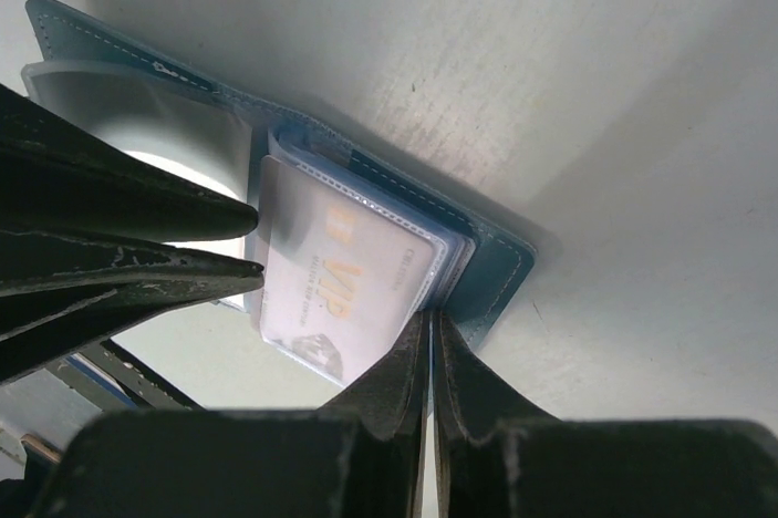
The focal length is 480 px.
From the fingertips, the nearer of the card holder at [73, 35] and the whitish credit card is the whitish credit card.
